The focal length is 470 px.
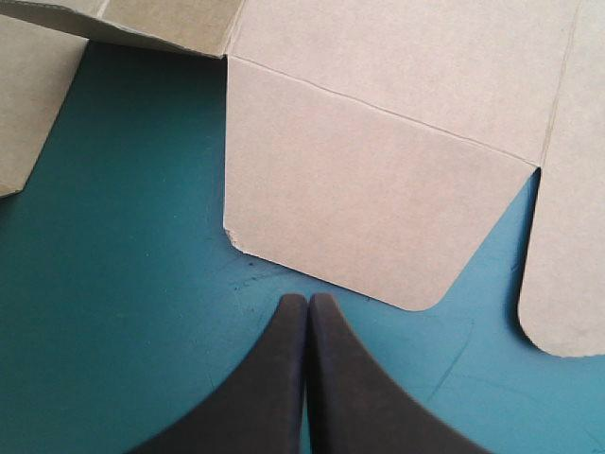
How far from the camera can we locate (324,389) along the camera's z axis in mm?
78

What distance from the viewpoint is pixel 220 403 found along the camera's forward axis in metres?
0.07

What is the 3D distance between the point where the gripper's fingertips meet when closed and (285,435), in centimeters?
6.0

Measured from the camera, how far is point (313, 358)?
0.10 meters

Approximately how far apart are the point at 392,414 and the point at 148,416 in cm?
20.7

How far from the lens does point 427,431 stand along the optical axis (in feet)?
0.21

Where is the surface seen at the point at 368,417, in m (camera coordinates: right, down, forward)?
(0.010, 0.031, 0.068)

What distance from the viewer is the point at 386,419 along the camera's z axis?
0.223 feet

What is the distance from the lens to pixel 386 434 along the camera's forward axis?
0.06 m

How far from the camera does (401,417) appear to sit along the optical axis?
0.07m

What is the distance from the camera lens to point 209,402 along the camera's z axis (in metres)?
0.07

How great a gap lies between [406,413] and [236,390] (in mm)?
27

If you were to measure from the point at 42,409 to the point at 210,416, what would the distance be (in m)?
0.22

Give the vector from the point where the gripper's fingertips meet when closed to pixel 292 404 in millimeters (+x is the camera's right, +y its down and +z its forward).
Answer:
(-3, -1, -50)

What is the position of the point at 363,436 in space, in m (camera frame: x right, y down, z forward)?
(0.008, 0.031, 0.063)

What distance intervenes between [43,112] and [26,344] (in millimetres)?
127

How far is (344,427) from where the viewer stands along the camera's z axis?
0.07 m

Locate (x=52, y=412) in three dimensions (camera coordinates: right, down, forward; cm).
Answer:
(-12.7, 10.6, 24.0)
